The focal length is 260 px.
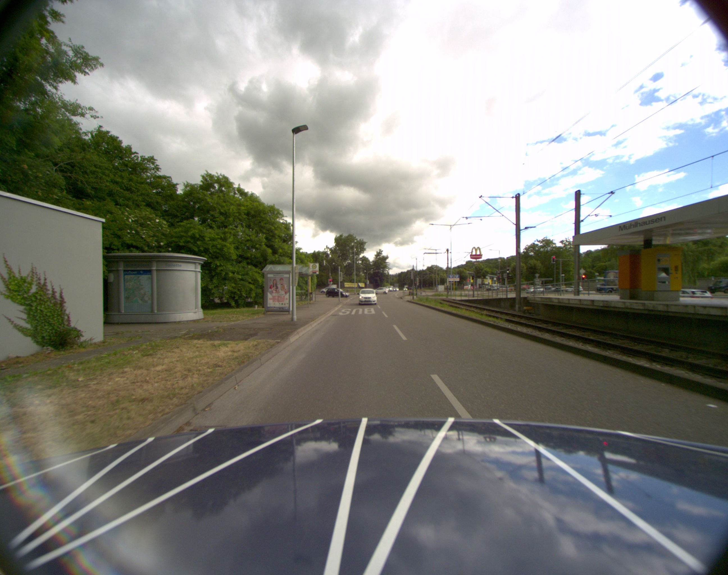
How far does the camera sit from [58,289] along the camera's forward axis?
6132 millimetres

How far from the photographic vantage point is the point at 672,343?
24.8 ft

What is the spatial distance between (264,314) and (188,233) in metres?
8.13

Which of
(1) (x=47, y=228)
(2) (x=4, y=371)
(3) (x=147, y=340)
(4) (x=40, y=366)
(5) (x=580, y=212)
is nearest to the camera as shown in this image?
(2) (x=4, y=371)

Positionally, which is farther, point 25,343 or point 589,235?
point 589,235

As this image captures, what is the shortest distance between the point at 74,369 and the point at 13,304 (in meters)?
1.86

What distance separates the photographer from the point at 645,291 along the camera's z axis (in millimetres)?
9544

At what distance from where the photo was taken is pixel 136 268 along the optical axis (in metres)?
10.5

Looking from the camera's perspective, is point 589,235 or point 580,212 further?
point 580,212

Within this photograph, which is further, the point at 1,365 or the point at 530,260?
the point at 530,260

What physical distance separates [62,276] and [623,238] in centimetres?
1648

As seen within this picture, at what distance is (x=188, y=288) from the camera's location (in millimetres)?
11070

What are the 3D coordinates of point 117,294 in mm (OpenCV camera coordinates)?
(-10123, 186, 10438)

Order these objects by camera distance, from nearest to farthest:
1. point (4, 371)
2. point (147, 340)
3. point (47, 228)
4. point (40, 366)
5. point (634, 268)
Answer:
point (4, 371), point (40, 366), point (47, 228), point (147, 340), point (634, 268)

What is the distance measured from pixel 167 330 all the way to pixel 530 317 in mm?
17153

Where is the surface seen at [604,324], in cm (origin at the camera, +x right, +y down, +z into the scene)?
(917, 131, 980)

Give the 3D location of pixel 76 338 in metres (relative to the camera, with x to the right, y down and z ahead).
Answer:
(-6.84, 1.13, 6.06)

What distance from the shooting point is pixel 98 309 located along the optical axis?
23.2 feet

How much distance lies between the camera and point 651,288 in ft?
30.5

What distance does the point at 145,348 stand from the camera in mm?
7013

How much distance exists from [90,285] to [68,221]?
1.63 meters

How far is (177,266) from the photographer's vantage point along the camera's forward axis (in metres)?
10.8

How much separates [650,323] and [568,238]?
8837cm
